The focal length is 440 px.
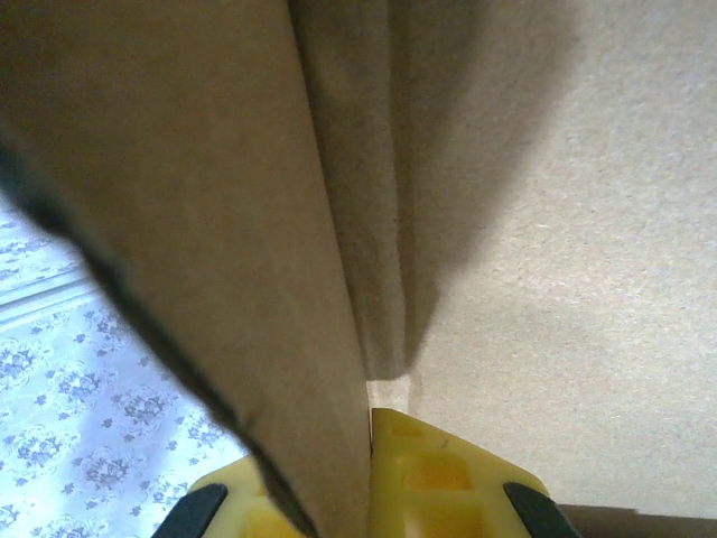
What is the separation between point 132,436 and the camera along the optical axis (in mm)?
561

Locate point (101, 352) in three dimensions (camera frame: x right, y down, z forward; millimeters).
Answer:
(-339, 109, 570)

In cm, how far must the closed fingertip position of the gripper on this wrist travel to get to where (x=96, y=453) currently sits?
60.2

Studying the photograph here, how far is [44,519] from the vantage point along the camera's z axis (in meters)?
0.532

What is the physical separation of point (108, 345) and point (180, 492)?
213 millimetres

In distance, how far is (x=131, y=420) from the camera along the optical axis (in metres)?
0.563

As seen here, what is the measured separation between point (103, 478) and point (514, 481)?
2.101 feet

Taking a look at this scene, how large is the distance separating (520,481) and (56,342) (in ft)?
2.145

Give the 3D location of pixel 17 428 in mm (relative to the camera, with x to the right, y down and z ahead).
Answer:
(-429, 199, 542)

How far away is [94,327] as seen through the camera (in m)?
0.572

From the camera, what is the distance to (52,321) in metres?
0.565

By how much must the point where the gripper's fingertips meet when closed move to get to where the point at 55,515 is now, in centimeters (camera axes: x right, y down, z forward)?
(-37.7, 26.7, 44.1)

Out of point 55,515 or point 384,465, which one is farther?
point 55,515

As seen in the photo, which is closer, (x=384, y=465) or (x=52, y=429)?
(x=384, y=465)

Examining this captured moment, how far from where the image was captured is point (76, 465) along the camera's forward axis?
54.6 cm

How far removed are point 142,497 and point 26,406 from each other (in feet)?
0.611

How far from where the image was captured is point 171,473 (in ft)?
1.841

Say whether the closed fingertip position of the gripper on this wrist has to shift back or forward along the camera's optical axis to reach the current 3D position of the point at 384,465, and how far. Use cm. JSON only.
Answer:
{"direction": "back", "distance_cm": 2.4}

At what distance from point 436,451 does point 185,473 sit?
59.4cm

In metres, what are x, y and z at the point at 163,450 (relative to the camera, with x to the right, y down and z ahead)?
(-0.256, 0.234, 0.564)

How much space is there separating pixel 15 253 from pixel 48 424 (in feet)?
0.795

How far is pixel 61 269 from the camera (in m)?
0.534

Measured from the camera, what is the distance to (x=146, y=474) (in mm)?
556
